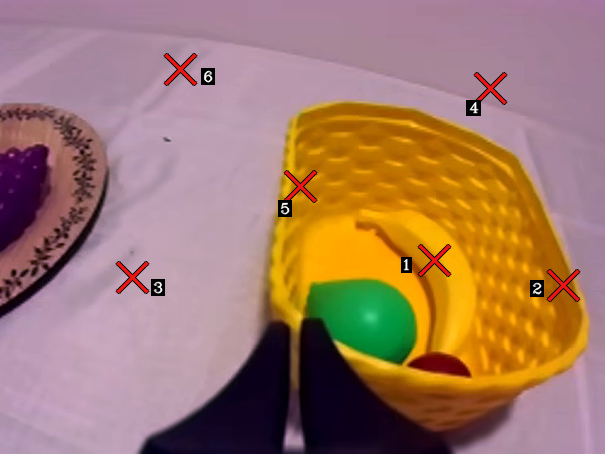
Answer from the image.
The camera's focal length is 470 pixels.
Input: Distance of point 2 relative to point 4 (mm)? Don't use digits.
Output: four hundred forty-three millimetres
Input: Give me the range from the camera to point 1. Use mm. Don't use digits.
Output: three hundred fifty-two millimetres
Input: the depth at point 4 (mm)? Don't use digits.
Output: six hundred nine millimetres
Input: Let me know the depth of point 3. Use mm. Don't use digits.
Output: three hundred twenty-seven millimetres
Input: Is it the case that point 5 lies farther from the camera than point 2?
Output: yes
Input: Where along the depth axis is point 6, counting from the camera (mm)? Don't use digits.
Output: five hundred fifty-three millimetres
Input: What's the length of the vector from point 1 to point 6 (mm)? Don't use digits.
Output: three hundred ninety-four millimetres
